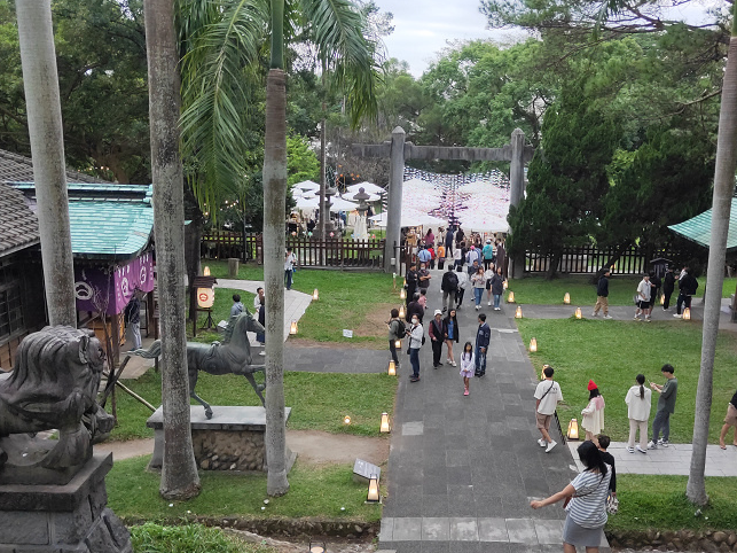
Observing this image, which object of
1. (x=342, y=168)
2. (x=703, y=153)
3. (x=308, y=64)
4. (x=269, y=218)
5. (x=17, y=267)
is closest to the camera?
(x=269, y=218)

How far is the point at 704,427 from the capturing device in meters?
9.49

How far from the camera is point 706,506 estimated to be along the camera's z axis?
9.66 meters

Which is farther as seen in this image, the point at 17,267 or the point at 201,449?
the point at 17,267

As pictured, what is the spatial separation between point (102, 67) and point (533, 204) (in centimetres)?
1445

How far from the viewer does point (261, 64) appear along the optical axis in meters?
10.6

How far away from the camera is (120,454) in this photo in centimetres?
1236

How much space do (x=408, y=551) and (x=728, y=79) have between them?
24.1 ft

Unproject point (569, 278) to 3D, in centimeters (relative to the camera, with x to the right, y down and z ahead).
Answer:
(749, 6, 2647)

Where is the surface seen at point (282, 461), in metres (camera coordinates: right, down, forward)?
(-1.20, 2.61, 10.23)

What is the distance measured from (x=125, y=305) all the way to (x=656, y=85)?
42.4 ft

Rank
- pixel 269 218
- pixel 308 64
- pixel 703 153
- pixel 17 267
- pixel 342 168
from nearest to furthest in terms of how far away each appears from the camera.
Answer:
pixel 269 218
pixel 17 267
pixel 308 64
pixel 703 153
pixel 342 168

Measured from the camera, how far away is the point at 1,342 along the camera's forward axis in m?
14.3

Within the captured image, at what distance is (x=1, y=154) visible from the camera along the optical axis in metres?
18.1

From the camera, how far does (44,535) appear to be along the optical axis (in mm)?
5545

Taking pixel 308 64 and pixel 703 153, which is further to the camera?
pixel 703 153

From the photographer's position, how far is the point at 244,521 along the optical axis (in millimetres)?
9758

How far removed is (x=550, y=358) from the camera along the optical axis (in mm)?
17062

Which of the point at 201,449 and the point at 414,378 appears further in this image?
the point at 414,378

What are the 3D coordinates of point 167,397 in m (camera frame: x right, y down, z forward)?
(-2.76, 1.68, 10.21)

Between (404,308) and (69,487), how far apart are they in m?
16.6

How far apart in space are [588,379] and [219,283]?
1345 centimetres

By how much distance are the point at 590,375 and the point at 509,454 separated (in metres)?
4.61
